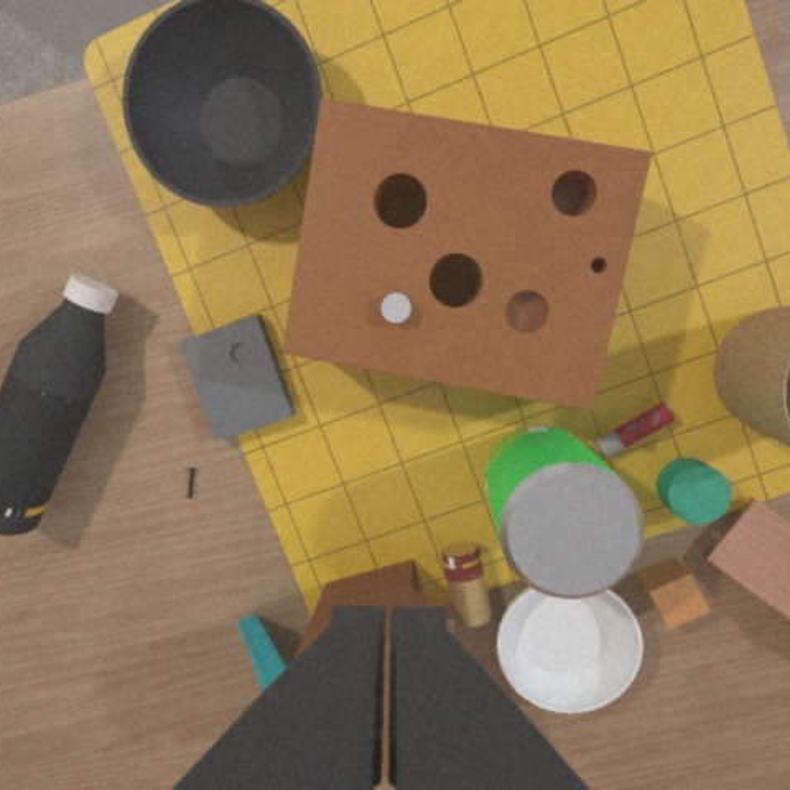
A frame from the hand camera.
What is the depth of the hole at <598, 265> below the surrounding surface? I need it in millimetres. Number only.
14
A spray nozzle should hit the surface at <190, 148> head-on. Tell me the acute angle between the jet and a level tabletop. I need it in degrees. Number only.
48
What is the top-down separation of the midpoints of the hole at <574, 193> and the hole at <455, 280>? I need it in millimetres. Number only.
76
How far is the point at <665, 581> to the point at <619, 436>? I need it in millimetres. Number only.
98
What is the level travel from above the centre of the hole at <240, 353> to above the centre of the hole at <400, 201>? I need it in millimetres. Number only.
141
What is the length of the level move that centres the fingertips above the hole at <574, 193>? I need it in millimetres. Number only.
135
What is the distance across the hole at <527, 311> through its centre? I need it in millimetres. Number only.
23
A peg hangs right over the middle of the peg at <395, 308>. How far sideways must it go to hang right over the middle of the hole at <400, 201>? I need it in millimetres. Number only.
57
